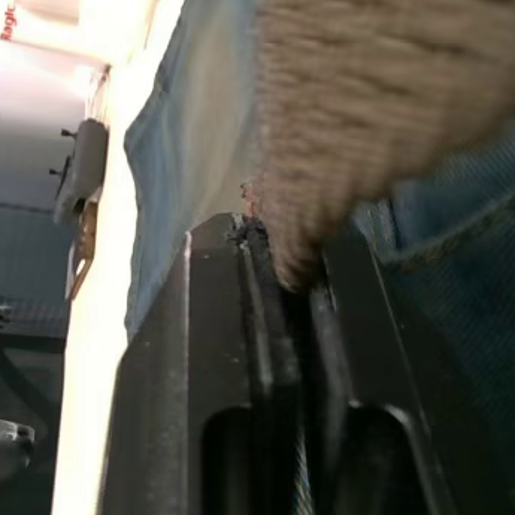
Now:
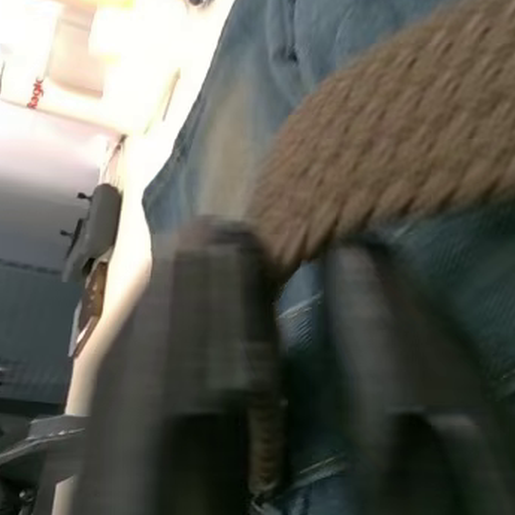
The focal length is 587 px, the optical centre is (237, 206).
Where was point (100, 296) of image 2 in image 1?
[91, 238]
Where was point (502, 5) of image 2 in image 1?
moved
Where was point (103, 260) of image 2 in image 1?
[93, 200]
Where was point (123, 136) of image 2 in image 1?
[107, 66]
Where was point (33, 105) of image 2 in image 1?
[7, 36]
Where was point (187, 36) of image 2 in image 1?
out of view
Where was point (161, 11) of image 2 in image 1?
out of view
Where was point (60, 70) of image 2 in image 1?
out of view
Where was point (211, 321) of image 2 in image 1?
on the gripper
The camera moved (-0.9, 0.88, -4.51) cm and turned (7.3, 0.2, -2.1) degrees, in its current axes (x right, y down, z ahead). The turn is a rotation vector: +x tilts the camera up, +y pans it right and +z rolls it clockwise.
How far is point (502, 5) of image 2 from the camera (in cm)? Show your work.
In image 1: it moved, so can't triangulate
Estimated depth ≈ 7.2 cm
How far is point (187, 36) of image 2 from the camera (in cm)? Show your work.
In image 1: out of view, so can't triangulate
Estimated depth ≈ 63.3 cm
